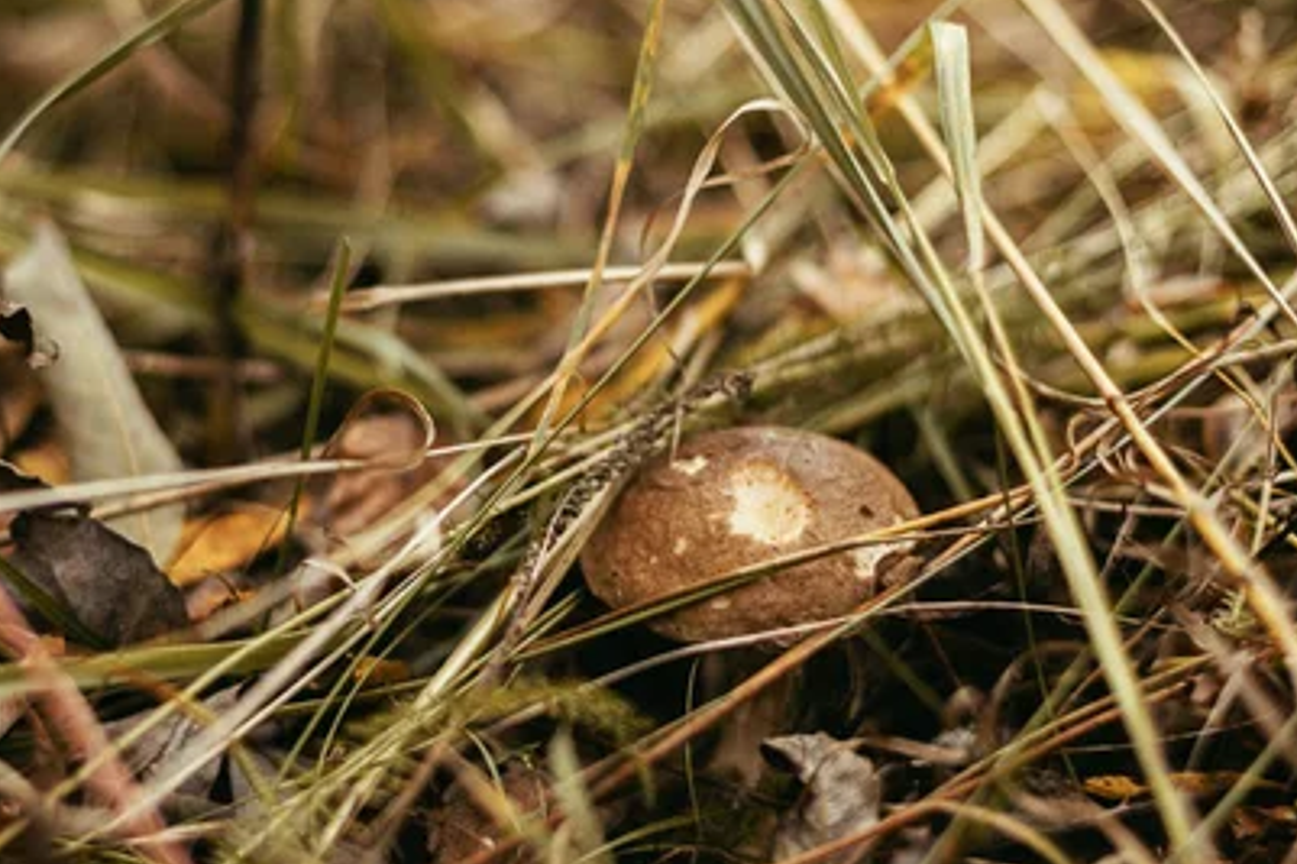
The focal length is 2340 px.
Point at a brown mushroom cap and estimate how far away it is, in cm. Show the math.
Location: (748, 529)
Opposite edges: (583, 558), (916, 506)
Span in the image = √((916 - 583)² + (558 - 506)²) = 337 px
True span ≈ 4.9 cm
Distance = focal length × true span / span in the image = 2340 × 4.9 / 337 = 34.0 cm
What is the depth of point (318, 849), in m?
0.307
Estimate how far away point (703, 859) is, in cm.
33.0
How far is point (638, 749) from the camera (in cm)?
32.6
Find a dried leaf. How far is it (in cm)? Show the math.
Location: (95, 386)
Opposite edges: (30, 241), (166, 558)
Span in the image = √((166 - 30)² + (558 - 241)²) = 345 px
True span ≈ 5.8 cm
Distance = focal length × true span / span in the image = 2340 × 5.8 / 345 = 39.3 cm
